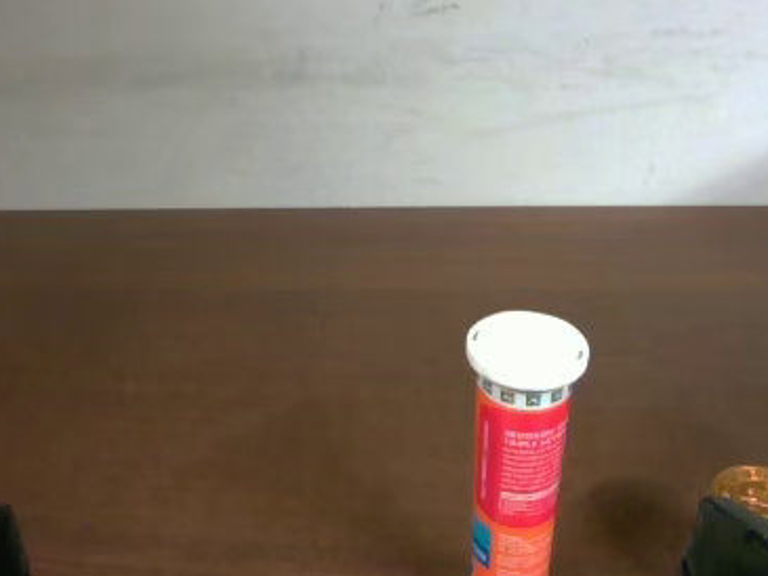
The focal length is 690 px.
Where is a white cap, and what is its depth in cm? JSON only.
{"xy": [524, 347], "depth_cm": 18.8}
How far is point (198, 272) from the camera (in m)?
0.548
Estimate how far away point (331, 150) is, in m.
0.614
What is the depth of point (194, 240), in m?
0.601
